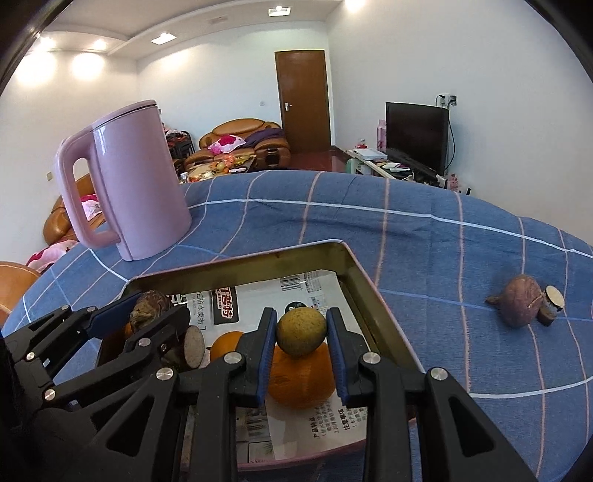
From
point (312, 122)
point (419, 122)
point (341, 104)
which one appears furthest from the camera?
point (312, 122)

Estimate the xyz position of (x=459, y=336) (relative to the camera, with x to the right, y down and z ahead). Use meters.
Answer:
(0.132, 0.067, 0.146)

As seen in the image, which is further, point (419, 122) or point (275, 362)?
point (419, 122)

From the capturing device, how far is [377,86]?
1827 mm

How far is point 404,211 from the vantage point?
22.3cm

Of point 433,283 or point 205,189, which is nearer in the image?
point 433,283

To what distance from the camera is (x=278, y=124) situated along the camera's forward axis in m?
3.303

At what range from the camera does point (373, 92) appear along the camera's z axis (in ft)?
6.400

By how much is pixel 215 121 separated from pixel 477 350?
432.0cm

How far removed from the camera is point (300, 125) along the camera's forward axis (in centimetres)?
359.0

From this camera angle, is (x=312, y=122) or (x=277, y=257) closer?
(x=277, y=257)

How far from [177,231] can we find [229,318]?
19.4cm

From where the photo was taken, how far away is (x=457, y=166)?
3.675ft

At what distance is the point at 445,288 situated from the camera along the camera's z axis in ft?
0.614

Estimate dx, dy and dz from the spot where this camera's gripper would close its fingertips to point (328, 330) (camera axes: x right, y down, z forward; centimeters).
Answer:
(1.3, 0.0, -2.2)

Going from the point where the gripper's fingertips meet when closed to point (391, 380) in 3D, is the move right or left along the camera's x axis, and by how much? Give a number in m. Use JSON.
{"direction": "right", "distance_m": 0.029}

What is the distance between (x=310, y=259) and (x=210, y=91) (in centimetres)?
428.0

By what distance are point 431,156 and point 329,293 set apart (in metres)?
1.465

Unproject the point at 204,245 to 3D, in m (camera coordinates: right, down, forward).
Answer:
(-0.125, -0.014, 0.285)

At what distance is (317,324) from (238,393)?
5.5 centimetres

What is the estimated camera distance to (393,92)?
1584 mm

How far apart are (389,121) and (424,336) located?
194.8 cm

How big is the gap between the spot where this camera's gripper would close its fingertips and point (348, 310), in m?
0.068

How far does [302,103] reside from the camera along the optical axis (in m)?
3.361

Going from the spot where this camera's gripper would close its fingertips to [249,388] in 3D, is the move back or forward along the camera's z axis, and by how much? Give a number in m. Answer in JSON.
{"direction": "back", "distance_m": 0.064}

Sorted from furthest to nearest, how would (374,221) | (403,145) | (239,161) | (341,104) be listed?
(341,104), (239,161), (403,145), (374,221)

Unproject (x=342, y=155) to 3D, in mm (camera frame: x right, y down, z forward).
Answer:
(710, -1643, 3429)
